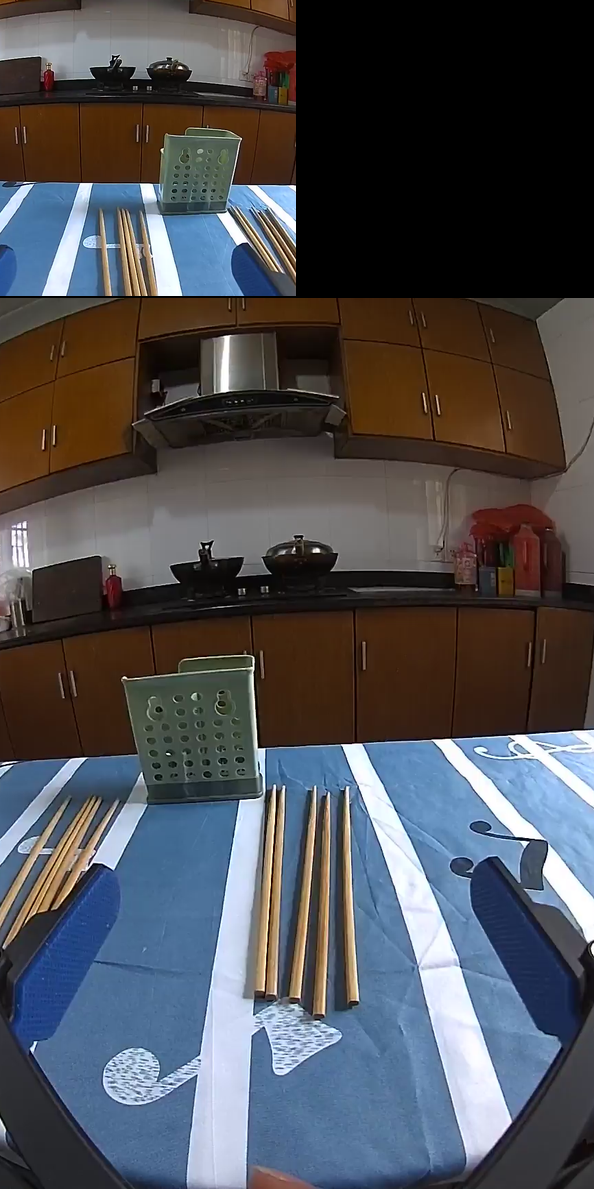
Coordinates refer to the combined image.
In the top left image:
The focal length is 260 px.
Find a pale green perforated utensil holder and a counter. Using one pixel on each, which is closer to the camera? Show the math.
Pale green perforated utensil holder: at (196, 175), depth ≈ 44.3 cm
Counter: at (51, 280), depth ≈ 29.5 cm
Comparison: 29.5 < 44.3
Answer: counter
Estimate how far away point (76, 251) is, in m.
0.36
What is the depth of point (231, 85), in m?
2.06
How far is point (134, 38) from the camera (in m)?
1.92
